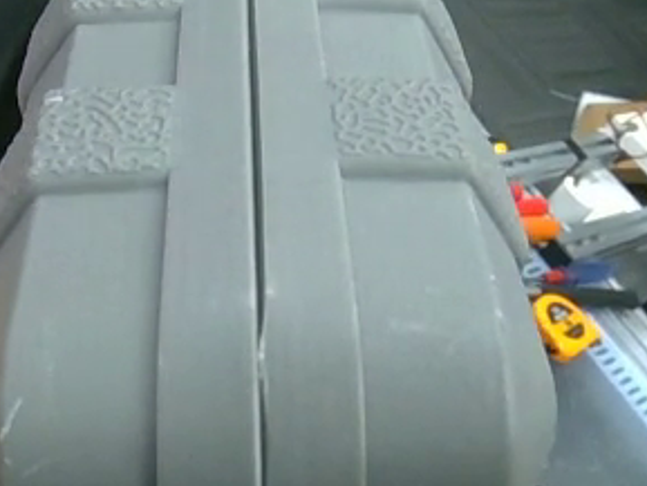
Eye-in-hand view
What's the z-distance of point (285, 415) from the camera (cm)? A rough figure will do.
About 6 cm from the camera.
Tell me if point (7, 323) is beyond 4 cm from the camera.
yes
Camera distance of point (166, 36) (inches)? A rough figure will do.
That's 3 in.
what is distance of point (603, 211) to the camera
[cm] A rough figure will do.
About 96 cm from the camera.
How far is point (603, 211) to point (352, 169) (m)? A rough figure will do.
Just about 0.93 m.
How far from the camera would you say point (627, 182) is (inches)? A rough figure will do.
Depth: 42 in.
